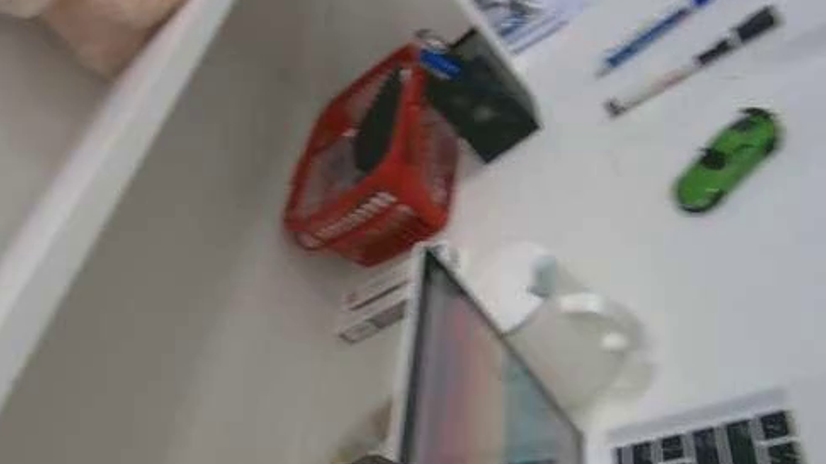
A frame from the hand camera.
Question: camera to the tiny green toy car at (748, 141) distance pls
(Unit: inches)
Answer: The tiny green toy car at (748, 141) sits 18.4 inches from the camera.

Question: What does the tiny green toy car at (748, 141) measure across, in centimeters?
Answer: To grasp the tiny green toy car at (748, 141), the gripper must open about 3.4 centimeters.

